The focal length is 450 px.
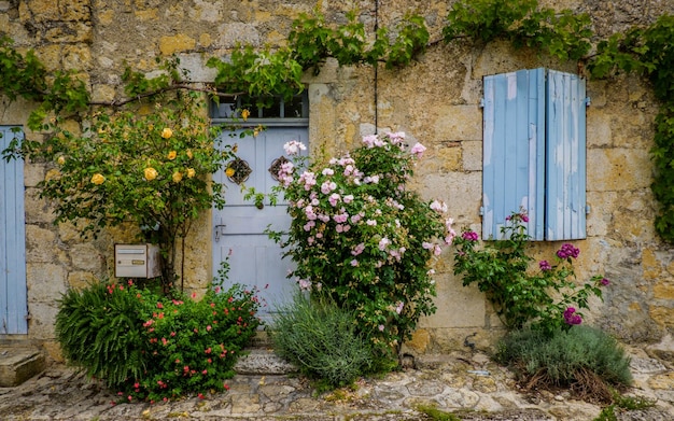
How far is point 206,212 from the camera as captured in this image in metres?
3.90

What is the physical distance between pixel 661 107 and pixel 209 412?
4.34 m

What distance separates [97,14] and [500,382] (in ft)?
14.5

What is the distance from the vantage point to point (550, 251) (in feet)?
12.8

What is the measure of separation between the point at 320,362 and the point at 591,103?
3.16m

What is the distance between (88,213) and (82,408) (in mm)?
1464

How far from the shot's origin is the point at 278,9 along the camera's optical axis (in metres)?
3.88

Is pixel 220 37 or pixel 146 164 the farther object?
pixel 220 37

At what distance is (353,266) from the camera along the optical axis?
3301 millimetres

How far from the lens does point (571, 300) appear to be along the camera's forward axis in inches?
143

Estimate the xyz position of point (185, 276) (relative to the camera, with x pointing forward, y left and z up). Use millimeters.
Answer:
(3889, 1307, -568)

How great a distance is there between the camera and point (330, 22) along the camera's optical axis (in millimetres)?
3873

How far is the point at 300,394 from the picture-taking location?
3.16 metres

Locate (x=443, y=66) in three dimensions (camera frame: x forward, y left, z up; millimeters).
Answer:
(3889, -917, 1247)

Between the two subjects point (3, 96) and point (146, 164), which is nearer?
point (146, 164)

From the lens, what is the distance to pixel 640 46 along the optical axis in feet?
12.5

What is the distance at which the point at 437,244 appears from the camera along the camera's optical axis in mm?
3566

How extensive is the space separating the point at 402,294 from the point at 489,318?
92cm

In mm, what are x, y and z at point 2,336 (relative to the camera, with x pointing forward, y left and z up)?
(3885, 2886, -1088)

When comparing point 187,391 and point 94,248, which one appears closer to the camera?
point 187,391

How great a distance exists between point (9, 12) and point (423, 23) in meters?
3.52
